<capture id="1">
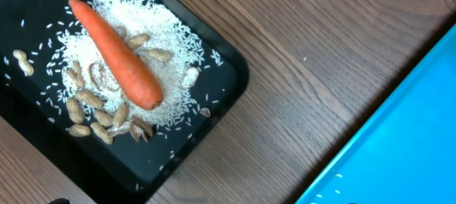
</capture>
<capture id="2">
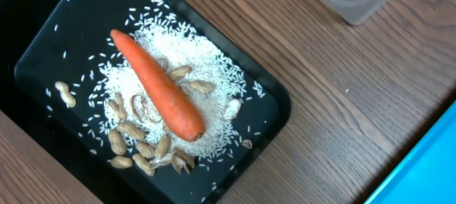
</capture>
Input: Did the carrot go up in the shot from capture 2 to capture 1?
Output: yes
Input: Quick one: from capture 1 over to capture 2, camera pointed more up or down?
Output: up
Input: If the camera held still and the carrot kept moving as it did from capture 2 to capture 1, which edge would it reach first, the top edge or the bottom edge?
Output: the top edge
